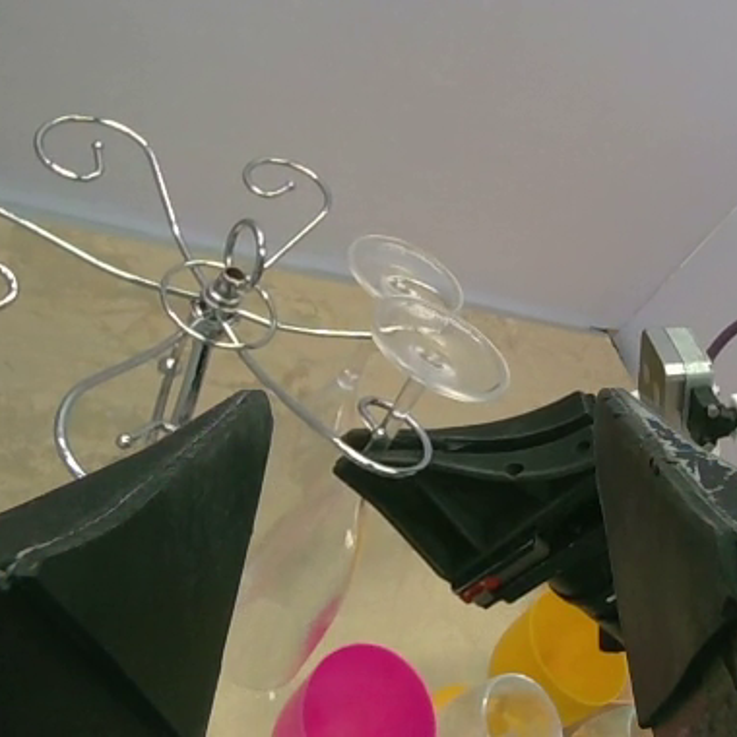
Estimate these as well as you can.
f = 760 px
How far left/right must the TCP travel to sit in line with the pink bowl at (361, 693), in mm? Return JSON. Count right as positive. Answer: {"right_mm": -58}
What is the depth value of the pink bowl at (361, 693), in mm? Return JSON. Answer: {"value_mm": 445}
